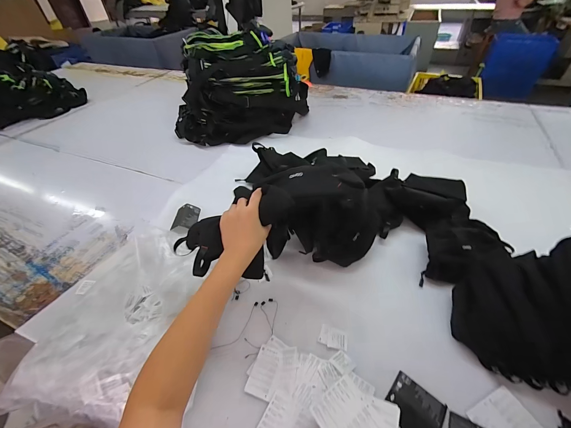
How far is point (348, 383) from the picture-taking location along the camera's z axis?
467 mm

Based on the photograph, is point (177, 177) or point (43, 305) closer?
point (43, 305)

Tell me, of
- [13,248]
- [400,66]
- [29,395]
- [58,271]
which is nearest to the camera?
[29,395]

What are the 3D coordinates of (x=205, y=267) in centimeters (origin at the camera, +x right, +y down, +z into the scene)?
(-14.3, 9.6, 46.6)

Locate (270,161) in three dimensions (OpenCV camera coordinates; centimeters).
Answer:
(-5.2, -18.7, 92.0)

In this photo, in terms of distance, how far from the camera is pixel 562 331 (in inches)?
18.63

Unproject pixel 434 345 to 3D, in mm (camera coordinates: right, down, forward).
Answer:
(314, 277, 547)

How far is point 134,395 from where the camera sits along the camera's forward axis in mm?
301

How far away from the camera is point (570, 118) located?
3.996 ft

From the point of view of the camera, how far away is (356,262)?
685 millimetres

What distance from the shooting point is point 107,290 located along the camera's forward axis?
0.634m

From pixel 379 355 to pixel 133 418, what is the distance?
445 millimetres

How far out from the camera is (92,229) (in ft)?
2.851

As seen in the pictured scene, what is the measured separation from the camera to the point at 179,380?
318 mm

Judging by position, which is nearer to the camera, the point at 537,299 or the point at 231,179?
the point at 537,299

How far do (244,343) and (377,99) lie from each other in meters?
1.517

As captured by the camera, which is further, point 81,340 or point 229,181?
point 229,181

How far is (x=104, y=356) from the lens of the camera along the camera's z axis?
1.642 ft

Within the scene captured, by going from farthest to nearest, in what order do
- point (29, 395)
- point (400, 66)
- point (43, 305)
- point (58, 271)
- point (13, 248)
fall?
point (400, 66) > point (13, 248) > point (58, 271) > point (43, 305) > point (29, 395)

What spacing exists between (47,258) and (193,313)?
72.0cm

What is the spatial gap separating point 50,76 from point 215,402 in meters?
2.397

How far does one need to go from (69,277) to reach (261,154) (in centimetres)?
68.6

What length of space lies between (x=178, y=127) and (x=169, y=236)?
0.765m
